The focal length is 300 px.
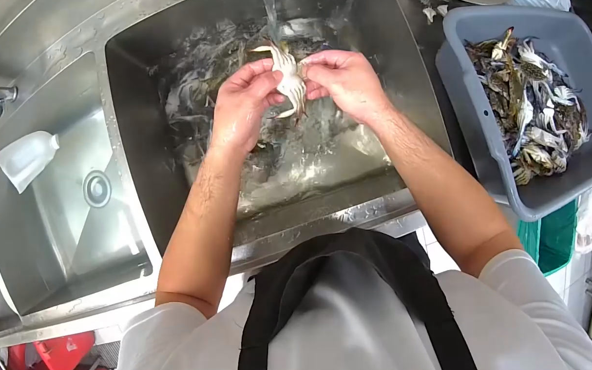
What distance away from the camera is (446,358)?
0.539ft

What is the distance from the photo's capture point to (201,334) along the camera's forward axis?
0.246 meters

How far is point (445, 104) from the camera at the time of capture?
51.7 centimetres

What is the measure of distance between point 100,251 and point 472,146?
3.441ft

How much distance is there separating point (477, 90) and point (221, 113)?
14.55 inches

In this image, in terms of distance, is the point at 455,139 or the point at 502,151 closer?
the point at 502,151

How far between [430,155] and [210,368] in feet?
1.075

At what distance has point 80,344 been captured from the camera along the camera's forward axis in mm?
1218

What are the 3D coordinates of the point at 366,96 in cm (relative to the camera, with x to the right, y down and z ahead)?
(8.5, -10.9, 35.2)

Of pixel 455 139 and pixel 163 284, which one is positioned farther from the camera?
pixel 455 139

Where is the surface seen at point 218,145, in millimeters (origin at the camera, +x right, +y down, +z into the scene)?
(-101, -52, 378)

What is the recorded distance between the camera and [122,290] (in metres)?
0.534

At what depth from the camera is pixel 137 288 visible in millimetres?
530

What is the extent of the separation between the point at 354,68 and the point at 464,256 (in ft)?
0.905

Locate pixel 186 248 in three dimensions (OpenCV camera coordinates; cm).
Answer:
(-14.3, 8.0, 36.5)

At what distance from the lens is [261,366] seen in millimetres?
190

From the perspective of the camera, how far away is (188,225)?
0.371 meters

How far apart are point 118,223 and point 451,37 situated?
95.5cm

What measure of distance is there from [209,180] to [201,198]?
25mm

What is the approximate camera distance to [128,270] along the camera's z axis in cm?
77.8
